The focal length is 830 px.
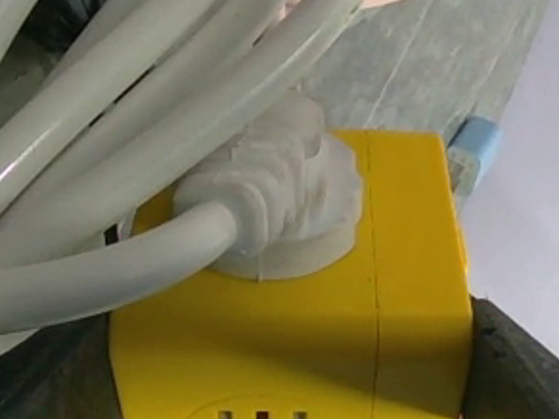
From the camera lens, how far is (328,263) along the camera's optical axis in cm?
12.8

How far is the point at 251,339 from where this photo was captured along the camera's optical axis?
0.390ft

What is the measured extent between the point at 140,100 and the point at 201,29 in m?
0.013

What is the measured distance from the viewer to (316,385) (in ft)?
0.324

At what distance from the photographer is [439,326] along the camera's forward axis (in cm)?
12.2

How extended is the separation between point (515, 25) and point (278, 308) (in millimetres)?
556

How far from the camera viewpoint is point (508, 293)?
0.818 m

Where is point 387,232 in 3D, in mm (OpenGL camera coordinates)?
(18, -4, -135)

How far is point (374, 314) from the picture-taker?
124mm

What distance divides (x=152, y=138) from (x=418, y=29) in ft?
1.012

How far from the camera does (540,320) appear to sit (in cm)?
80.7

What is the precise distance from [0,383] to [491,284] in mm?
776

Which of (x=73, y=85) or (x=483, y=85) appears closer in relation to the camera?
(x=73, y=85)

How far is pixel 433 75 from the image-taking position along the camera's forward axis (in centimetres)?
45.6

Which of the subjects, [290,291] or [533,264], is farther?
[533,264]

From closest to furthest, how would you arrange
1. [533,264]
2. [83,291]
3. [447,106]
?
1. [83,291]
2. [447,106]
3. [533,264]

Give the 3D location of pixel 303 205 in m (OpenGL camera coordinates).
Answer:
(0.004, 0.001, -0.119)
